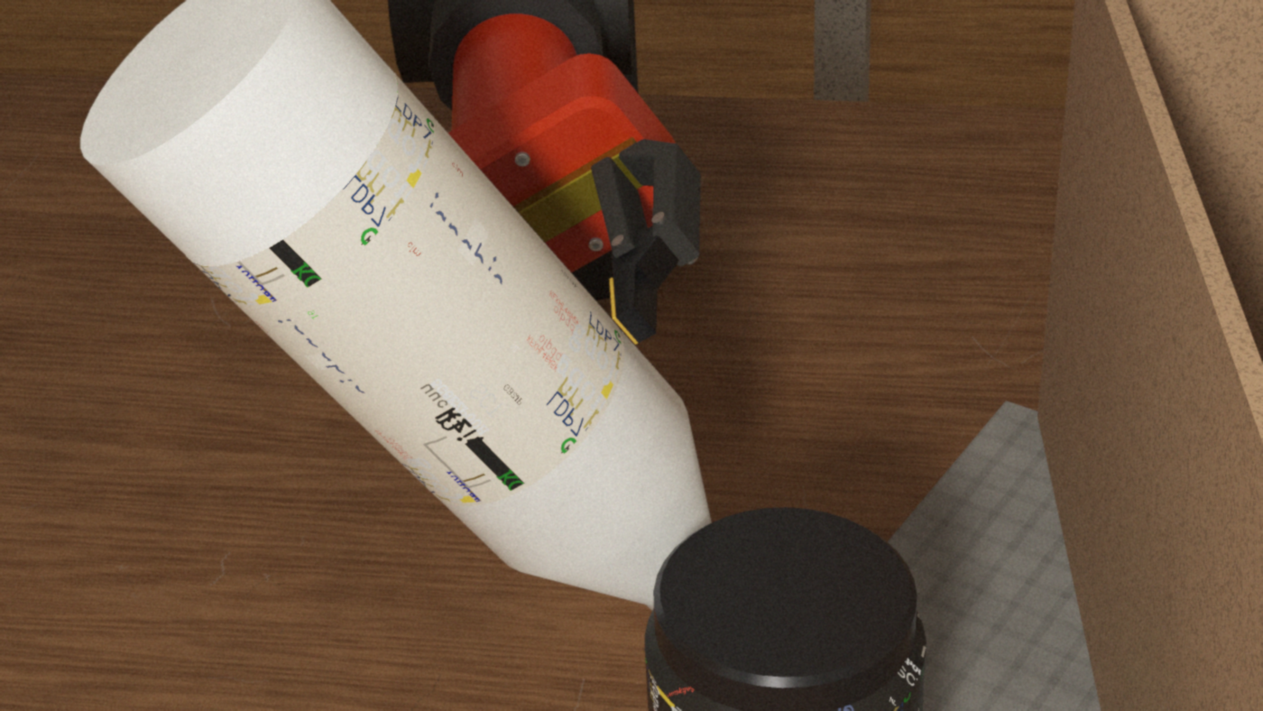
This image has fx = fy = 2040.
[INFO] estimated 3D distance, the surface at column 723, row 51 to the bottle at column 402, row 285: 226.6 centimeters
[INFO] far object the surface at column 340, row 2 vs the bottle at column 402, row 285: the surface at column 340, row 2
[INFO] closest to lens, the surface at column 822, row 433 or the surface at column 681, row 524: the surface at column 681, row 524
